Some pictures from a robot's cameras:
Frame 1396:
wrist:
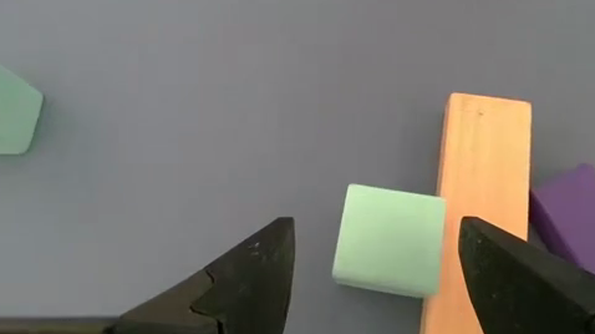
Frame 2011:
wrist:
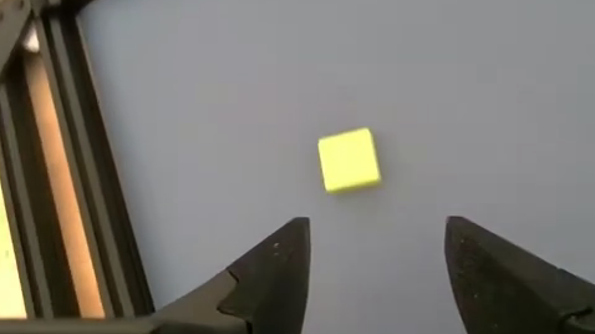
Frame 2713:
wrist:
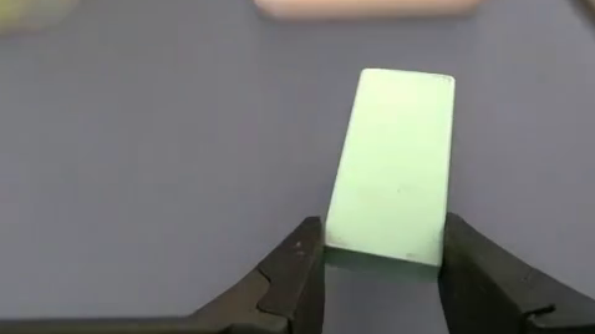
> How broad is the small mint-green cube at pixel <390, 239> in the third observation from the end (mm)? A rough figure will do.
About 29 millimetres
